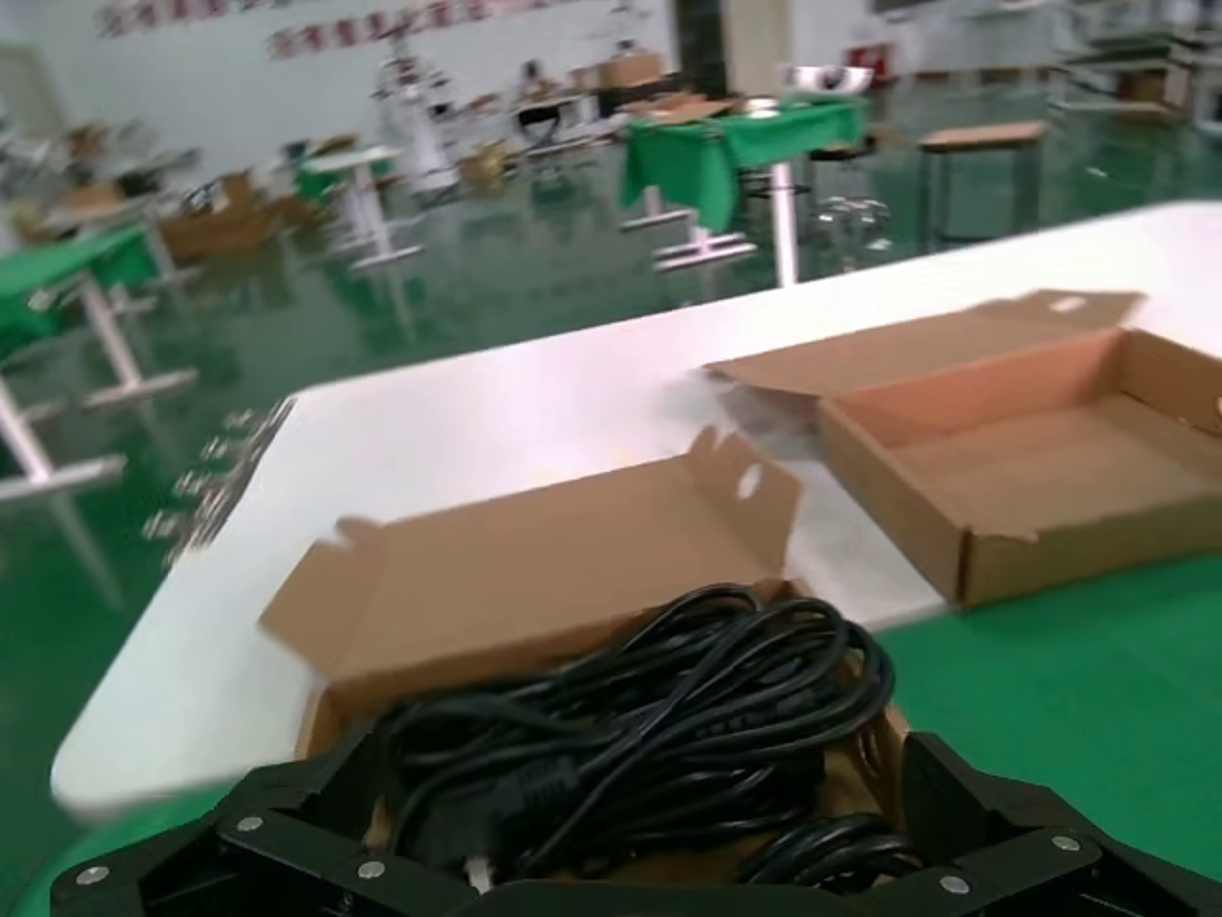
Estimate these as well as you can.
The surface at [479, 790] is 5.0cm above the table.
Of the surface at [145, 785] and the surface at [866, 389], the surface at [145, 785] is lower.
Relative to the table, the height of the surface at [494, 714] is 5.4cm.
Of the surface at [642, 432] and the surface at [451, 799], the surface at [642, 432] is lower.
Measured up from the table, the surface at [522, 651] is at 3.3cm.
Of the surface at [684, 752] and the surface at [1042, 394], the surface at [1042, 394] is lower.
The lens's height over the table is 28.4cm.
